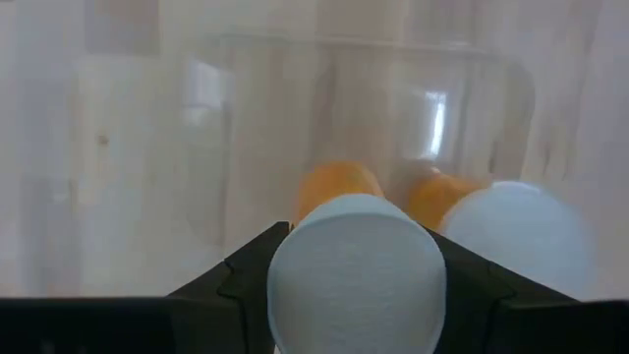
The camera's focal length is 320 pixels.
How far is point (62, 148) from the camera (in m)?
0.187
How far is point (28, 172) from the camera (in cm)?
19.2
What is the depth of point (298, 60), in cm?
16.3
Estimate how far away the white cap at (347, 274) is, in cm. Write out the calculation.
Real size ≈ 4.1 cm
Opposite edges: (268, 274), (444, 274)
Apparent size = 444 - 268 = 176 px
Depth = focal length * real size / apparent size = 320 * 4.1 / 176 = 7.5 cm
